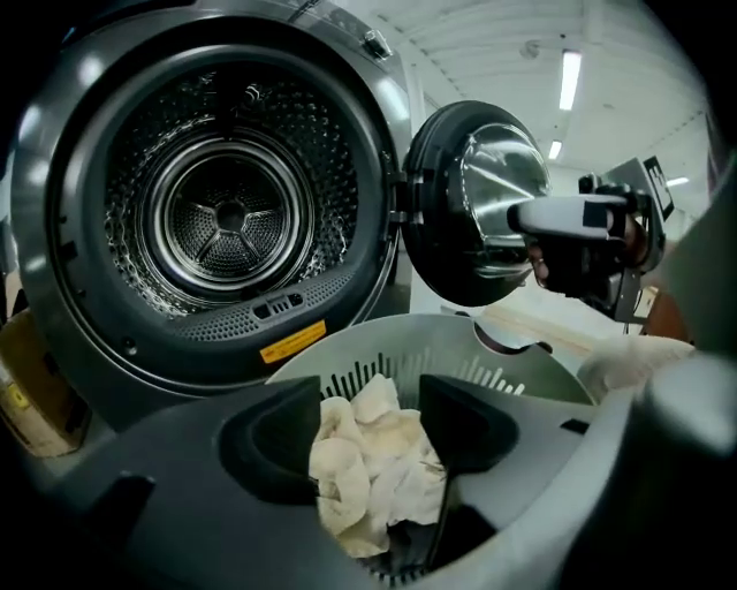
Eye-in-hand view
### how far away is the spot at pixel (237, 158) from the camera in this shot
38.7cm

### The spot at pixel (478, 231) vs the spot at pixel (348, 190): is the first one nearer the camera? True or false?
True

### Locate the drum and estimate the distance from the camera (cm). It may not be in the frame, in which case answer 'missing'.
(232, 212), 43.8cm

